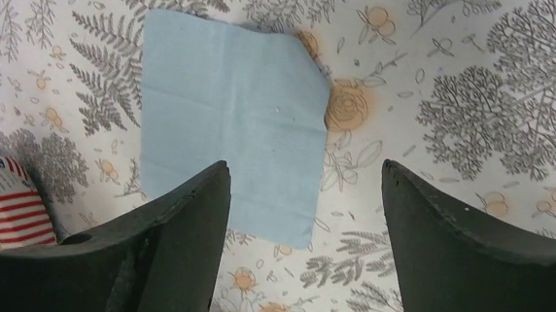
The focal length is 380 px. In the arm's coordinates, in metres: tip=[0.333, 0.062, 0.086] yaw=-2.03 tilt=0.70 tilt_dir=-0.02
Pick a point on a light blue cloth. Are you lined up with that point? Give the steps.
Light blue cloth: at (236, 94)
Spot straight below the gripper: (349, 125)
Error right in the picture ≈ -0.070 m
Error up in the picture ≈ 0.016 m
Picture right, in the arm's axes = (cos(yaw), sin(yaw)) = (cos(-2.03), sin(-2.03)) = (-0.443, -0.896)
Picture up, in the arm's axes = (-sin(yaw), cos(yaw)) = (0.896, -0.443)
Move = error right * picture right + error up * picture up = -0.070 * (-0.443, -0.896) + 0.016 * (0.896, -0.443) = (0.045, 0.056) m
Goal = tip + move = (0.333, 0.062) + (0.045, 0.056) = (0.378, 0.118) m
Distance to move = sqrt(0.045^2 + 0.056^2) = 0.072 m
Lined up (within 0.02 m)? 0.072 >= 0.02, so no
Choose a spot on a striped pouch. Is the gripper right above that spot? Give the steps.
Striped pouch: at (22, 223)
Spot straight below the gripper: (349, 125)
Error right in the picture ≈ -0.235 m
Error up in the picture ≈ -0.083 m
Picture right, in the arm's axes = (cos(yaw), sin(yaw)) = (cos(-2.03), sin(-2.03)) = (-0.443, -0.896)
Picture up, in the arm's axes = (-sin(yaw), cos(yaw)) = (0.896, -0.443)
Move = error right * picture right + error up * picture up = -0.235 * (-0.443, -0.896) + (-0.083) * (0.896, -0.443) = (0.030, 0.247) m
Goal = tip + move = (0.333, 0.062) + (0.030, 0.247) = (0.363, 0.309) m
Distance to move = sqrt(0.030^2 + 0.247^2) = 0.249 m
Lined up (within 0.02 m)? 0.249 >= 0.02, so no
